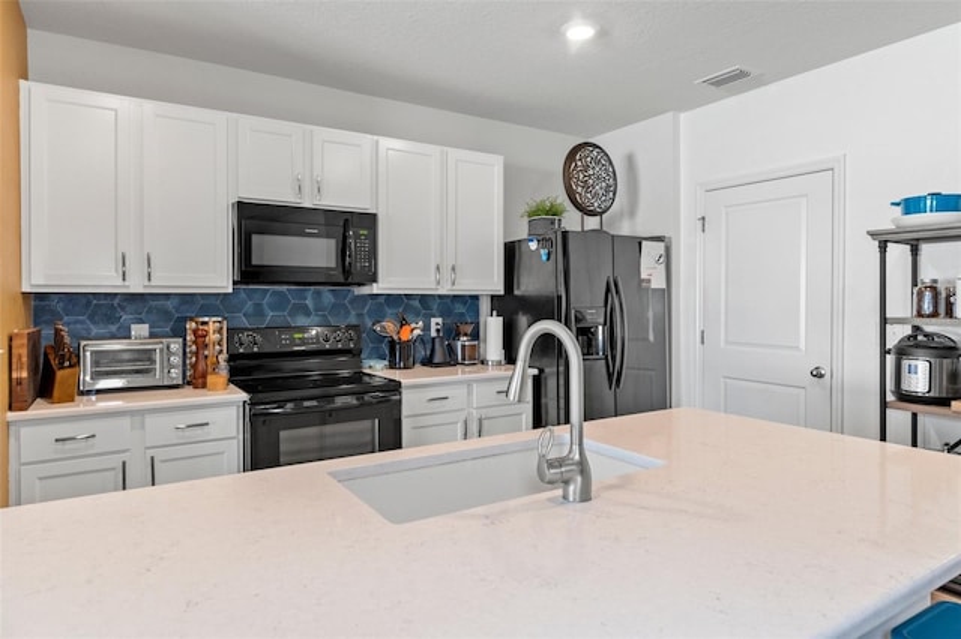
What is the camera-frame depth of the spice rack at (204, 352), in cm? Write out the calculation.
Opposite edges: (204, 316), (204, 388)
Physical size parallel to the image plane ≈ 35.7 cm
Size in pixels = 388 - 316 = 72 px
Focal length ≈ 610 px
Distance from the camera = focal length × physical size / size in pixels = 610 × 35.7 / 72 = 302.5 cm
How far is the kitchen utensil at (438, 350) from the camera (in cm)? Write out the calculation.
Opposite edges: (439, 334), (439, 366)
Physical size parallel to the image plane ≈ 20.4 cm
Size in pixels = 366 - 334 = 32 px
Distance from the camera = focal length × physical size / size in pixels = 610 × 20.4 / 32 = 388.9 cm
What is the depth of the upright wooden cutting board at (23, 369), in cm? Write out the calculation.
Opposite edges: (25, 328), (25, 410)
Physical size parallel to the image plane ≈ 31.5 cm
Size in pixels = 410 - 328 = 82 px
Distance from the camera = focal length × physical size / size in pixels = 610 × 31.5 / 82 = 234.3 cm
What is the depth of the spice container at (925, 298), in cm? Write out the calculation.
Opposite edges: (927, 279), (927, 318)
Physical size parallel to the image plane ≈ 17.6 cm
Size in pixels = 318 - 279 = 39 px
Distance from the camera = focal length × physical size / size in pixels = 610 × 17.6 / 39 = 275.3 cm
